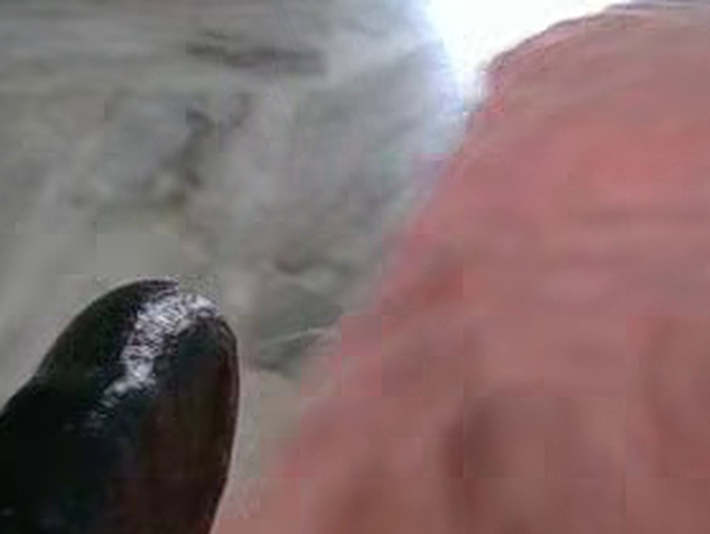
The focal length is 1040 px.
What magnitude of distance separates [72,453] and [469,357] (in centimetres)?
10.1

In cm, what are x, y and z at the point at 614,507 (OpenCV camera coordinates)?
(3.6, 3.3, 14.1)

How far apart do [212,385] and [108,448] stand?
2.3 centimetres

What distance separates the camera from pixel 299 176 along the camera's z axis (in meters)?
1.036

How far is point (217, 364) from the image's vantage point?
0.100 meters

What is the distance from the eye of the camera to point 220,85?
1203mm

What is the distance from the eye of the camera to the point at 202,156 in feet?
3.516

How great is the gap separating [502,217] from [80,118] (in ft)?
3.341

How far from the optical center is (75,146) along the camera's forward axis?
110.2cm

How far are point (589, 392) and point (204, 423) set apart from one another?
0.255 feet

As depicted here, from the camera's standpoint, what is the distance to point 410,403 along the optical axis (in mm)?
165

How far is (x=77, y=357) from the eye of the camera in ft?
0.288

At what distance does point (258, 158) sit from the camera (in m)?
1.067

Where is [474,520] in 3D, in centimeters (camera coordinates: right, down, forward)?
(1.7, 3.6, 14.7)

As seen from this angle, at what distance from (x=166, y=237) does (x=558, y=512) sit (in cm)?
84.7

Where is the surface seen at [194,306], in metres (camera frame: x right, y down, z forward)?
(-0.015, 0.004, 0.101)

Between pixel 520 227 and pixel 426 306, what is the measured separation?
0.026 m

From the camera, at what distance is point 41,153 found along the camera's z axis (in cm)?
109.1
